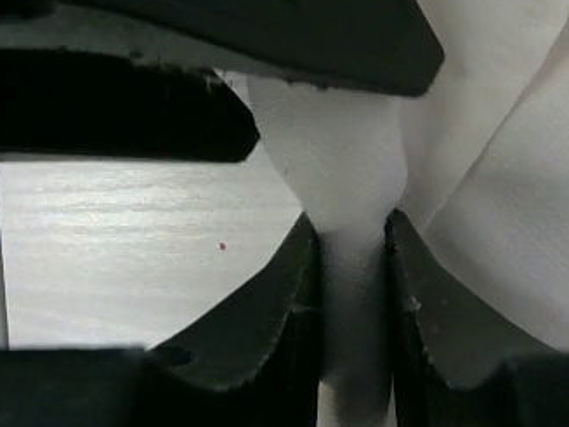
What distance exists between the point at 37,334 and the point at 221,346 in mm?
162

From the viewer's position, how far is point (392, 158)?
0.458 ft

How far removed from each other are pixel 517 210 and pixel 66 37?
96 millimetres

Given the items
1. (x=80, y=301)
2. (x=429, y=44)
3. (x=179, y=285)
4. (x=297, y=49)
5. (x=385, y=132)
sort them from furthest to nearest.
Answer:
(x=80, y=301)
(x=179, y=285)
(x=385, y=132)
(x=429, y=44)
(x=297, y=49)

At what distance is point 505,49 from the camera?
0.133m

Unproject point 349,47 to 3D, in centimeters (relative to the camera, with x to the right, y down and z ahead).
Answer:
(1.0, -2.6, 10.3)

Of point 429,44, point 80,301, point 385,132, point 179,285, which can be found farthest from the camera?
point 80,301

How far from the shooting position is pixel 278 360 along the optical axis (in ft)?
0.265

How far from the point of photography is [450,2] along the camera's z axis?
0.457 ft

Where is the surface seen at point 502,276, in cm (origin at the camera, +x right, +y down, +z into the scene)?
(4.6, 1.3, 14.2)

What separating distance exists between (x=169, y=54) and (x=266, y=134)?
0.065 meters

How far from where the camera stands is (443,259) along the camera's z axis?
0.488ft

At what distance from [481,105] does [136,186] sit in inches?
4.09

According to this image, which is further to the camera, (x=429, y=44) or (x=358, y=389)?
(x=358, y=389)

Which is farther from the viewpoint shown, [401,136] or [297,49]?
[401,136]

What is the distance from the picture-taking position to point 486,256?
14.3cm

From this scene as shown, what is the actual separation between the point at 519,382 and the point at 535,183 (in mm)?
106

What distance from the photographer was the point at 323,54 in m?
0.099

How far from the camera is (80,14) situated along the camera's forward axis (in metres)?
0.072

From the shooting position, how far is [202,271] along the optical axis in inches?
7.45

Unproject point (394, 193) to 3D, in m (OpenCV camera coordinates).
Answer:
(0.024, -0.004, 0.144)

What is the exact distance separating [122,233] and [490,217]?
110 millimetres

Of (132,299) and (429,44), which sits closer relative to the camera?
(429,44)
